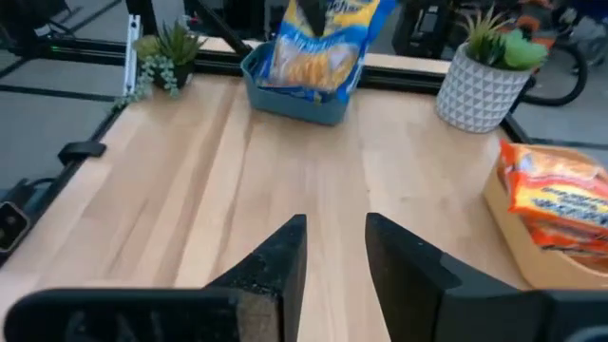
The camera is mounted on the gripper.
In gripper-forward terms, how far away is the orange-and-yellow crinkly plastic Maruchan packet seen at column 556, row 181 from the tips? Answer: 24 cm
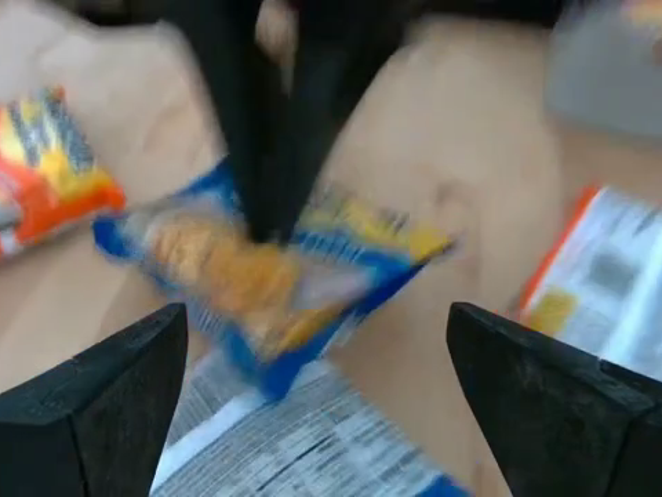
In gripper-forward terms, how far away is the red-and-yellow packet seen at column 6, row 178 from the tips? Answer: 15 cm
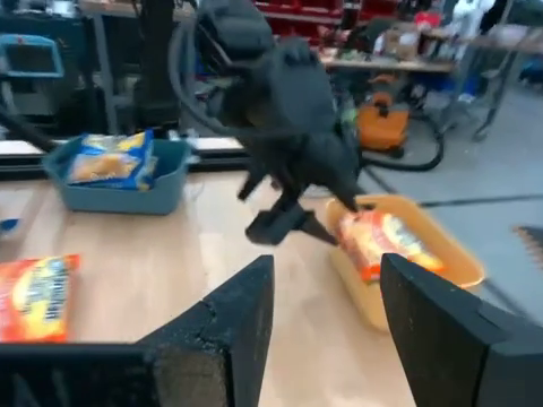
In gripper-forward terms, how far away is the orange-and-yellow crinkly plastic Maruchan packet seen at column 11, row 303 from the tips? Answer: 21 cm
